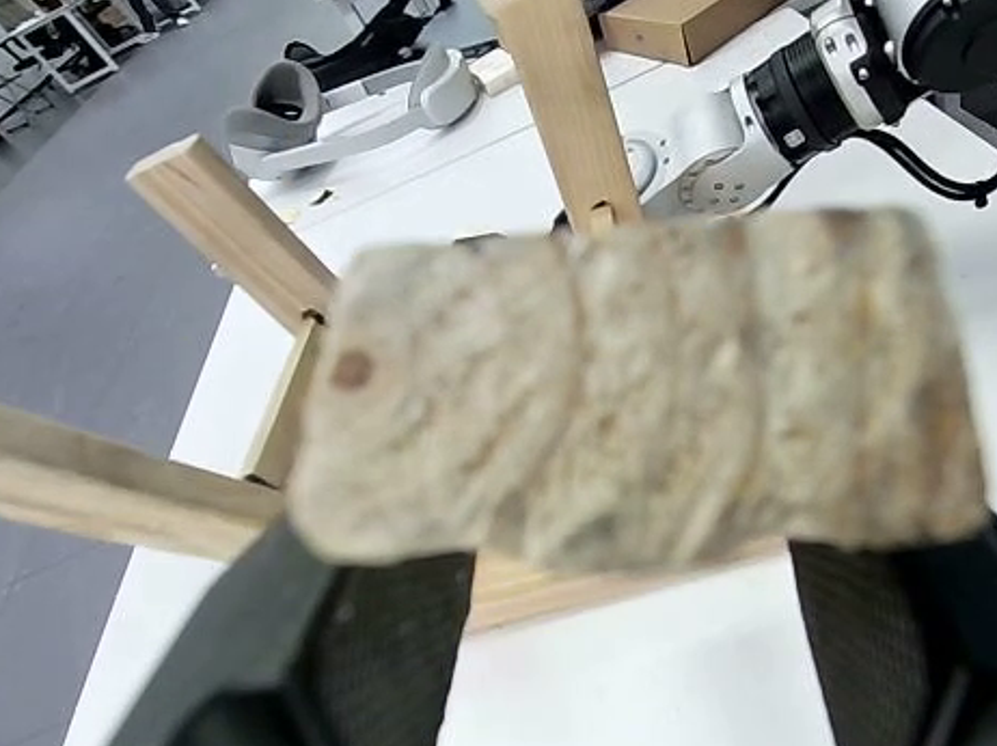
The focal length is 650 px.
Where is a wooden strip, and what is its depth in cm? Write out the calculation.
Position in the image: (182, 182)
Edge pixels: (211, 259), (265, 206)
Size in pixels = √((265 - 211)² + (259 - 206)²) = 76 px
Real size ≈ 3.6 cm
Distance from the camera = focal length · real size / size in pixels = 650 · 3.6 / 76 = 30.8 cm
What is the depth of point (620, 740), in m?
0.291
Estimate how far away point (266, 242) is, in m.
0.312
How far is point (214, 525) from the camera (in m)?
0.202
